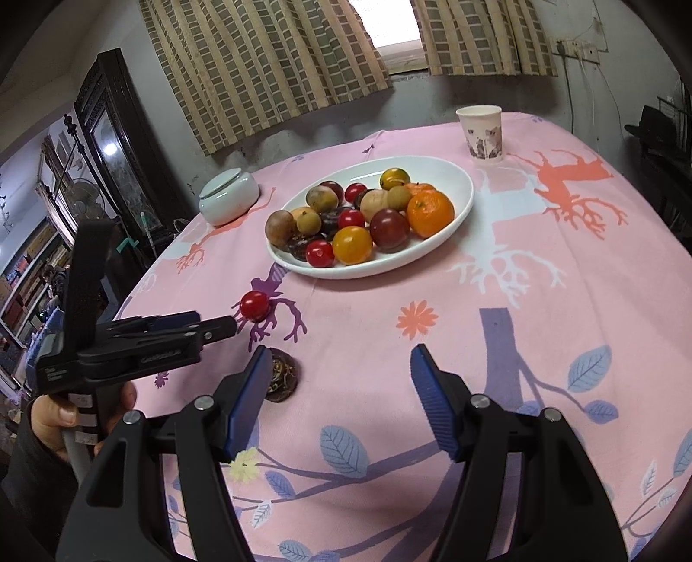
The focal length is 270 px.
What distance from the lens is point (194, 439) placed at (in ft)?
0.186

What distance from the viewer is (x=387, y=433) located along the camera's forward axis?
0.488ft

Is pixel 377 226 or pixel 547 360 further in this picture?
pixel 377 226

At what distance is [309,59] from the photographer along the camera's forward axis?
644mm

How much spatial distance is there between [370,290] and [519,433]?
18.7 cm

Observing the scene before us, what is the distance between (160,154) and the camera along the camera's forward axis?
117.1 centimetres

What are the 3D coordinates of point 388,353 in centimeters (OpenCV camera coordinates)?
(3.4, 5.3, 19.1)

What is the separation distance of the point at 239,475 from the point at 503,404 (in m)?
0.192

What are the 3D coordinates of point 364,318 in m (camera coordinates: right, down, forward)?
(0.018, 0.030, 0.222)

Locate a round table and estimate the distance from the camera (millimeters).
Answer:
(540, 302), 164 millimeters

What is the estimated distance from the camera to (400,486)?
12.0 cm

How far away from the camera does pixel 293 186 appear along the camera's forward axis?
494mm

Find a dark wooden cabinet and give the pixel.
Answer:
(108, 143)

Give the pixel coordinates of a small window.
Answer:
[389,30]

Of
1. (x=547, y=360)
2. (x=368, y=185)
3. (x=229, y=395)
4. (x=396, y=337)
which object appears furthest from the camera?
(x=368, y=185)

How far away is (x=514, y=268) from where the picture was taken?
19.5cm

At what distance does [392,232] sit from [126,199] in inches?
71.82

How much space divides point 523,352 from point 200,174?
161.4 centimetres

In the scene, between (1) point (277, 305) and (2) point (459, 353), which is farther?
(1) point (277, 305)

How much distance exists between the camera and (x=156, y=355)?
128 millimetres
